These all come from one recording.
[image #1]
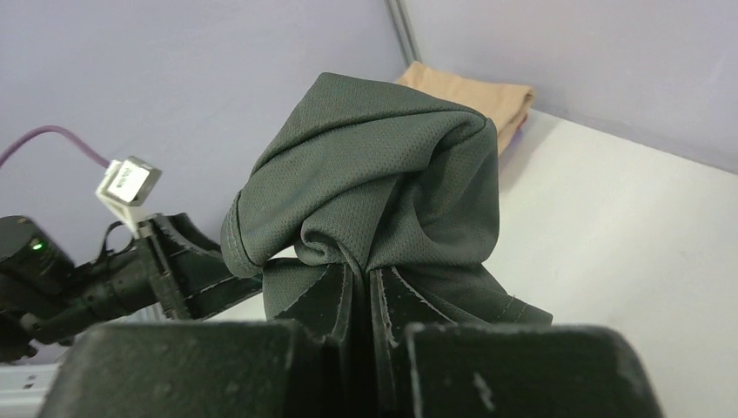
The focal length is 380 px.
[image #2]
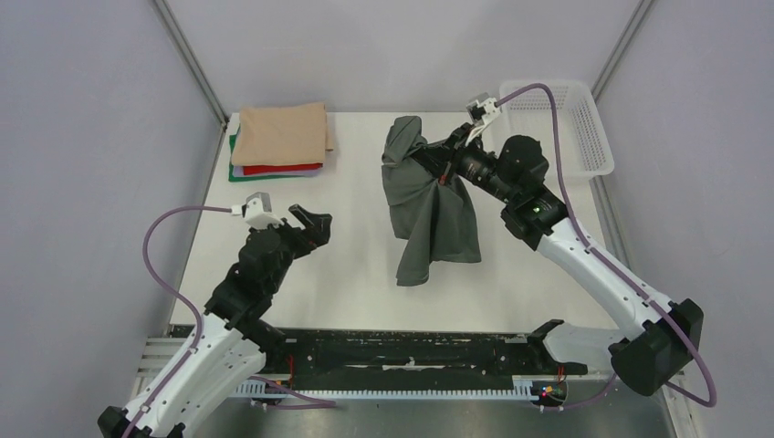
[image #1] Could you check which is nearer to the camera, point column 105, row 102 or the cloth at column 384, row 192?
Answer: It's the cloth at column 384, row 192.
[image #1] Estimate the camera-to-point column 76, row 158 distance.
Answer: Maybe 0.599 metres.
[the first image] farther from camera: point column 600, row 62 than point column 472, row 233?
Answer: yes
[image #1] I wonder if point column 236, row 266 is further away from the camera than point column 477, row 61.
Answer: no
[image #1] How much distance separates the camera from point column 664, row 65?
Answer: 0.469 metres.
